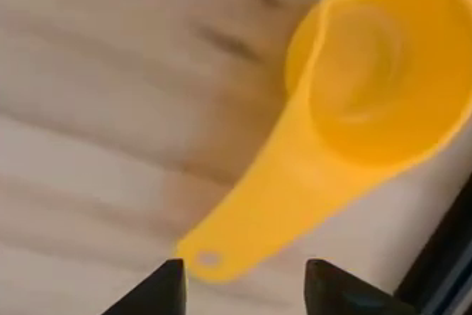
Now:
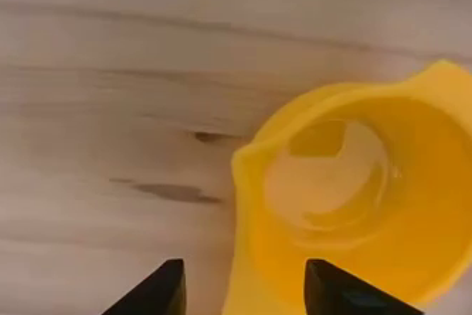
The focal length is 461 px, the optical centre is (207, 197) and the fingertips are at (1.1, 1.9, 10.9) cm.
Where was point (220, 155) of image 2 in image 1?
[276, 20]
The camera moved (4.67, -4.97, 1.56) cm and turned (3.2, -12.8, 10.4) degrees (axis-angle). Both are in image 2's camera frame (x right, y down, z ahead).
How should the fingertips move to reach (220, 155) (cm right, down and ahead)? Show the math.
Match in image 1: (276, 20)
Lens distortion: small
With the camera's turn undone = (276, 20) rotated by (-3.2, 12.8, -10.4) degrees = (351, 21)
Parallax in y = 21 − 155 = -134 px
Pixels from centre = 21 − 197 = -176 px
Depth = (focal length × move down − pixels from centre × move ahead) ÷ parallax = (461 × (-4.97) − (-176) × 1.56) ÷ (-134) = (-2291.17 − (-274.56)) ÷ (-134) = -2016.61 ÷ (-134) = 15.0 cm
Right of the camera = (x − centre x) × depth ÷ focal length = (220 − 207) × 15.0 ÷ 461 = 0.4 cm
Down from the camera = (y − centre y) × depth ÷ focal length = (155 − 197) × 15.0 ÷ 461 = -1.4 cm
From the fingertips = (right, down, depth) − fingertips = (0.4, -1.4, 15.0) − (1.1, 1.9, 10.9) = (-0.7, -3.3, 4.1) cm
Would the fingertips close on that exact spot? no
